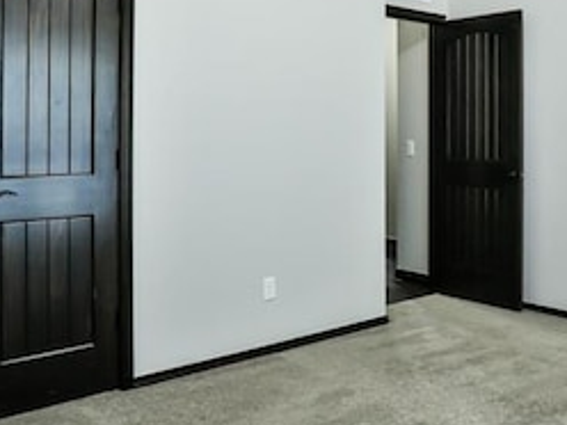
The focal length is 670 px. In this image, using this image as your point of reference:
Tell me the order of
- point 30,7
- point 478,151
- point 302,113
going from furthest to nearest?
point 478,151
point 302,113
point 30,7

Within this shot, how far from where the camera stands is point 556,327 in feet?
14.2

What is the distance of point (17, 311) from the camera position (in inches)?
131

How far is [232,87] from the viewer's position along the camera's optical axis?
12.3 feet

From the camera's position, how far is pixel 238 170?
3819 millimetres

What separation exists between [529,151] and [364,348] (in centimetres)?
191

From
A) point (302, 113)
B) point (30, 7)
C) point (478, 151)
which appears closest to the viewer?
point (30, 7)

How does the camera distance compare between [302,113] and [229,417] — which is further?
[302,113]

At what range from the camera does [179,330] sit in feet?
12.2

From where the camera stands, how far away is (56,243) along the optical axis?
3.38 metres

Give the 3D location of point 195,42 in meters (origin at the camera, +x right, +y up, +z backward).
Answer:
(-0.45, 0.92, -3.61)

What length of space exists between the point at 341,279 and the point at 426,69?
6.89 feet

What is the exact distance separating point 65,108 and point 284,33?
1.30m

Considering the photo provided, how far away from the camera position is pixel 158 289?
11.9 feet

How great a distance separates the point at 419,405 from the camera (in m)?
3.18

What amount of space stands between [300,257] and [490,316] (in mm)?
1521

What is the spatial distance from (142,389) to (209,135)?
51.6 inches

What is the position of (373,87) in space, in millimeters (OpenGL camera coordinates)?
(611, 834, -4320)

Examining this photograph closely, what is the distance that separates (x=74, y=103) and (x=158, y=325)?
1.19 meters

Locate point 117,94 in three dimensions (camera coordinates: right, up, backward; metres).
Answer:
(-0.80, 0.60, -3.43)

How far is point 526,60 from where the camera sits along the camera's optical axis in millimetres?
4609

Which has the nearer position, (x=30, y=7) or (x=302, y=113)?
(x=30, y=7)

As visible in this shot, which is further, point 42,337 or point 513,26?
point 513,26
